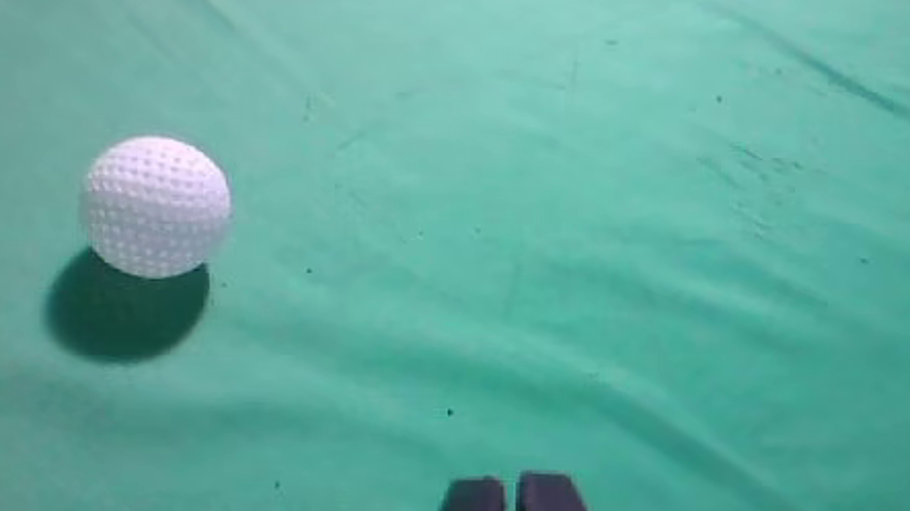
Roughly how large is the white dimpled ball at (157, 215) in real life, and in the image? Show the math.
Physical size ≈ 3.9 cm
Endpoints: (157, 138), (157, 278)
Size in pixels = 278 - 138 = 140 px
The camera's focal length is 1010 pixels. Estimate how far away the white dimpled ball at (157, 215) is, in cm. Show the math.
Distance = focal length * physical size / size in pixels = 1010 * 3.9 / 140 = 28.1 cm
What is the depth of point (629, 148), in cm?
39.2
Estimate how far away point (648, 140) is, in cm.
39.8
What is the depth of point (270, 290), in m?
0.307
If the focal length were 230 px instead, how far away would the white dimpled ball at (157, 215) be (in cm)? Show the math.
Distance = focal length * physical size / size in pixels = 230 * 3.9 / 140 = 6.4 cm
